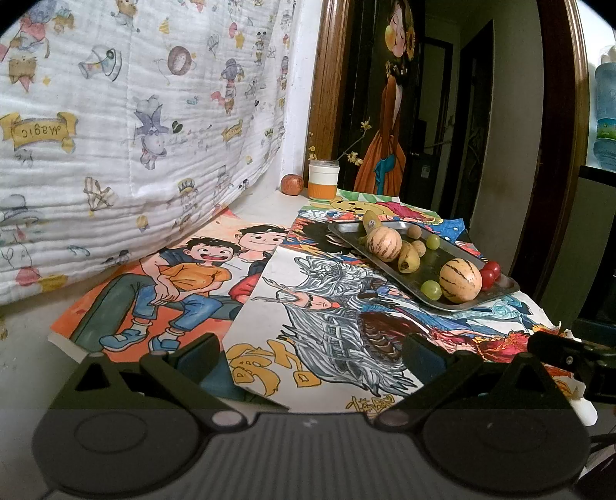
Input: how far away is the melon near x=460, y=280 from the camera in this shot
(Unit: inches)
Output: 11.4
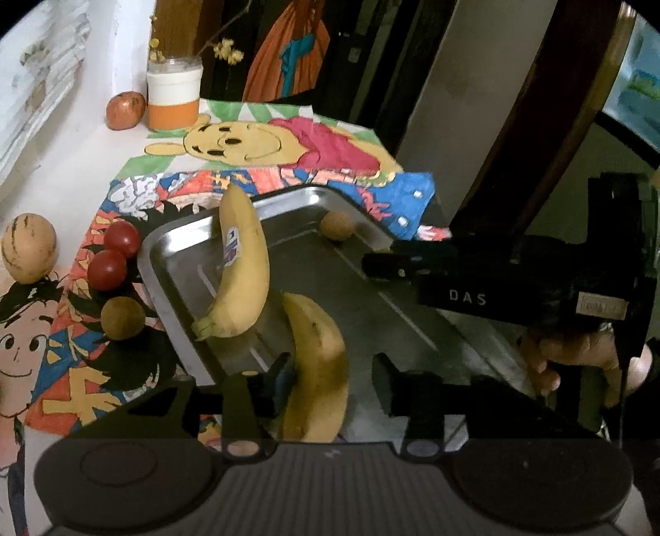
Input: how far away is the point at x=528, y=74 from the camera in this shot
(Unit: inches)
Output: 23.9
